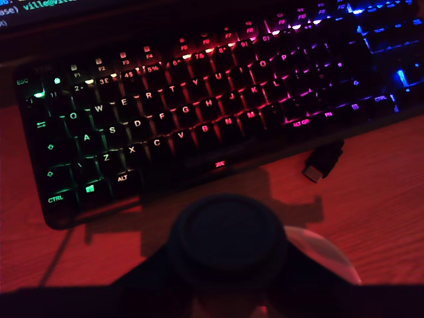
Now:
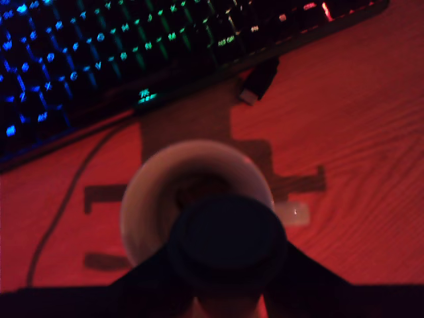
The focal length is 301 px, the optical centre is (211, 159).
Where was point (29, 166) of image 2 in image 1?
[94, 222]
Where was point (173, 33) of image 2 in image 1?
[252, 112]
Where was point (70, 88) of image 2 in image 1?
[150, 152]
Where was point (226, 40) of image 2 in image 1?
[301, 122]
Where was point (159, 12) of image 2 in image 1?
[239, 91]
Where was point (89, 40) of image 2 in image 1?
[173, 110]
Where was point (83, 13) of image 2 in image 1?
[172, 87]
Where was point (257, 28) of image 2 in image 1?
[330, 114]
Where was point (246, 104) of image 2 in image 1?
[310, 181]
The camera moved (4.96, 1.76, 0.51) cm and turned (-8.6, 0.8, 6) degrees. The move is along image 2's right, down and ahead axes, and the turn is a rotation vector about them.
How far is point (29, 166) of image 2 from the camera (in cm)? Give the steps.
In image 1: (94, 222)
Lens distortion: small
Without the rotation = (94, 222) rotated by (8.6, -0.8, -6) degrees = (97, 188)
Shift in x = 97 - 29 = 68 px
Pixels from centre = 97 - 211 = -114 px
Depth = (focal length * move right - pixels from centre * move ahead) / shift = (301 * 4.96 - (-114) * 0.51) / 68 = (1492.96 - (-58.14)) / 68 = 1551.1 / 68 = 22.8 cm
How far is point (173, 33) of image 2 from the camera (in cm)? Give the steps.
In image 1: (252, 112)
Lens distortion: small
Without the rotation = (252, 112) rotated by (8.6, -0.8, -6) degrees = (241, 60)
Shift in x = 241 - 173 = 68 px
Pixels from centre = 241 - 211 = 30 px
Depth = (focal length * move right - pixels from centre * move ahead) / shift = (301 * 4.96 - 30 * 0.51) / 68 = (1492.96 - 15.3) / 68 = 1477.66 / 68 = 21.7 cm
